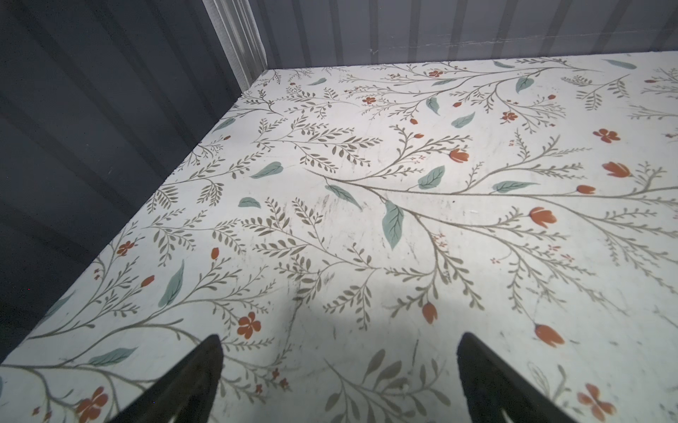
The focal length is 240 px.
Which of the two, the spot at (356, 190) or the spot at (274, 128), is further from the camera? The spot at (274, 128).
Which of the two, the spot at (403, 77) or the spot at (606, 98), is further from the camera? The spot at (403, 77).
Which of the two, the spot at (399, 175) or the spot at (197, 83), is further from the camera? The spot at (197, 83).
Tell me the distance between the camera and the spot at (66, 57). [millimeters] 209 millimetres.
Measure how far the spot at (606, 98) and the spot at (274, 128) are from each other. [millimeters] 332 millimetres.
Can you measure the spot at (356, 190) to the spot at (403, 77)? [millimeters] 190 millimetres.
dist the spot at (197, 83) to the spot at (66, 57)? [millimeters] 139 millimetres.
